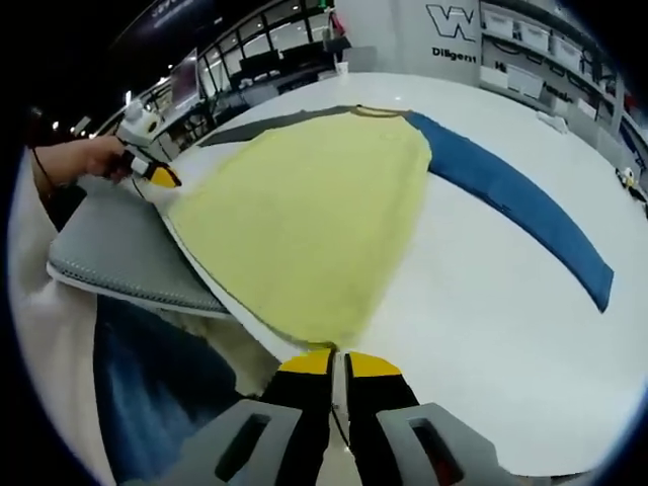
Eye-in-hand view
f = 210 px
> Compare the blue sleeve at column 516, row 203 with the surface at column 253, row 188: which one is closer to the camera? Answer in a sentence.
The blue sleeve at column 516, row 203 is closer.
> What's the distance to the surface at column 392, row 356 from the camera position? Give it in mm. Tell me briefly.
About 125 millimetres.
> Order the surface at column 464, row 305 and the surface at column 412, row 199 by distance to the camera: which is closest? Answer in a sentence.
The surface at column 464, row 305 sits closer.
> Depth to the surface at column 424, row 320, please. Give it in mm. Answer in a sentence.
That's 136 millimetres.
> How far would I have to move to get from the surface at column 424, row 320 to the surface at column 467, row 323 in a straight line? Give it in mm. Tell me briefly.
33 millimetres
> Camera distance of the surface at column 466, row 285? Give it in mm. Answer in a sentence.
I'd estimate 144 millimetres.
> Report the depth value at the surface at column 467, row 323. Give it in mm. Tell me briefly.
Close to 127 millimetres.
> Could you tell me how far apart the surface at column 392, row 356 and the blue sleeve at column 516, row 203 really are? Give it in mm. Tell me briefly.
About 220 millimetres.
